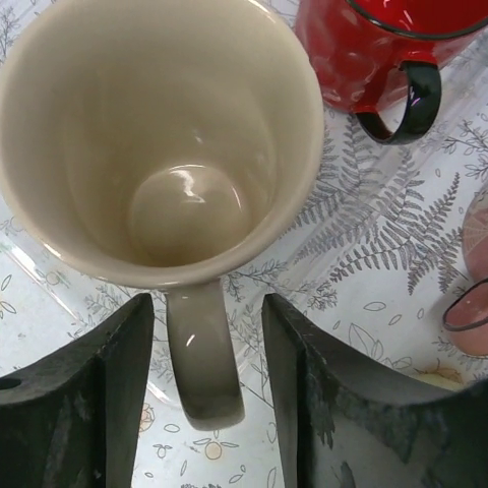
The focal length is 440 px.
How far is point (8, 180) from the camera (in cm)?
11.5
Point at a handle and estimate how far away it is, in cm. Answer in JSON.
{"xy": [197, 325], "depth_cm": 12.3}
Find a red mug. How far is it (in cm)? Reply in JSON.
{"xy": [371, 40], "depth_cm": 18.9}
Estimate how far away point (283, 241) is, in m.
0.255
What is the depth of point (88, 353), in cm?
9.2
